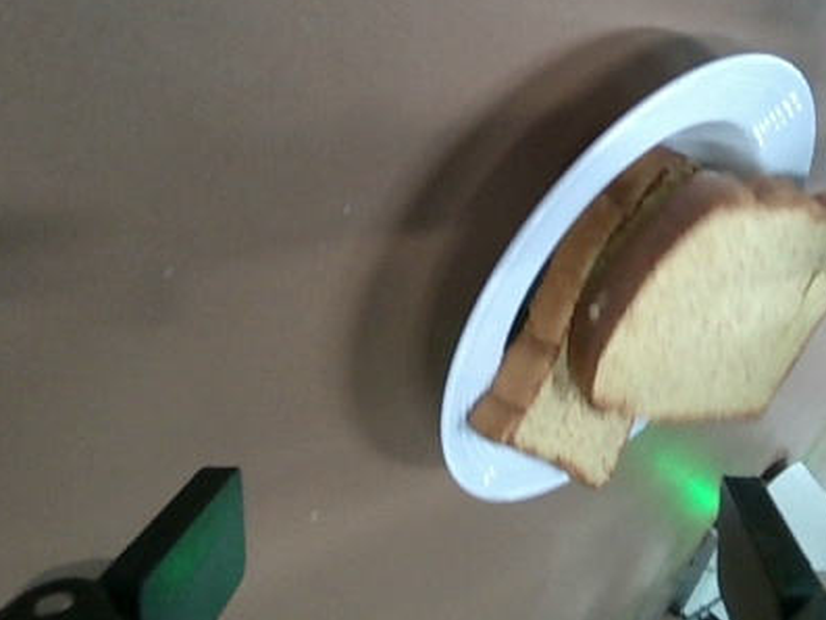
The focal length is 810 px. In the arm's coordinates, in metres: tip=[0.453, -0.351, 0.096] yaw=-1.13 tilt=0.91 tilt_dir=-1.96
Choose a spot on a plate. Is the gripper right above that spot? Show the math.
Plate: at (745, 111)
Going straight down, the gripper lands at: (242, 249)
Error right in the image ≈ 0.192 m
Error up in the image ≈ -0.026 m, ignoring height (the point only appears above the landing spot because of the viewpoint)
Image right, in the arm's axes = (cos(yaw), sin(yaw)) = (cos(-1.13), sin(-1.13)) = (0.427, -0.904)
Image up, in the arm's axes = (-sin(yaw), cos(yaw)) = (0.904, 0.427)
Move = error right × image right + error up × image up = 0.192 × (0.427, -0.904) + (-0.026) × (0.904, 0.427) = (0.058, -0.185) m
New position = tip + move = (0.453, -0.351) + (0.058, -0.185) = (0.511, -0.536) m
Distance to move = √(0.058² + (-0.185)²) = 0.194 m
Lined up (within 0.02 m)? 0.194 ≥ 0.02, so no
